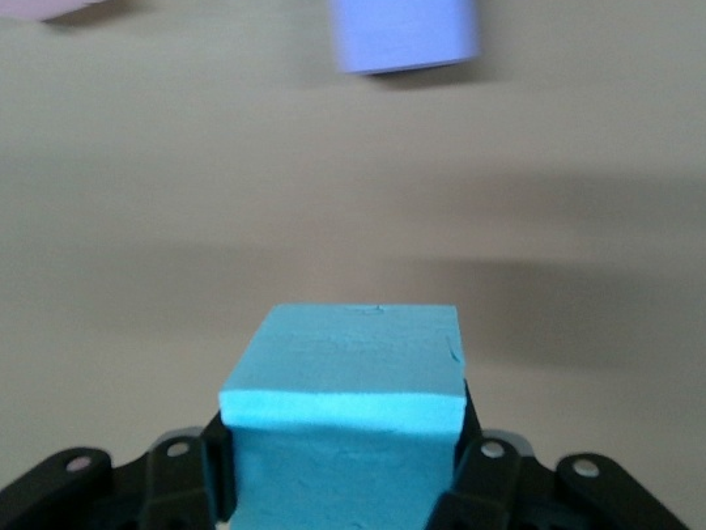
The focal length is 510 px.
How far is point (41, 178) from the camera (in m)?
0.36
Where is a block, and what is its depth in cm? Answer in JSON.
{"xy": [341, 399], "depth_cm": 11.8}
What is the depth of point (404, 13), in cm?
24.7
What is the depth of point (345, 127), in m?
0.32
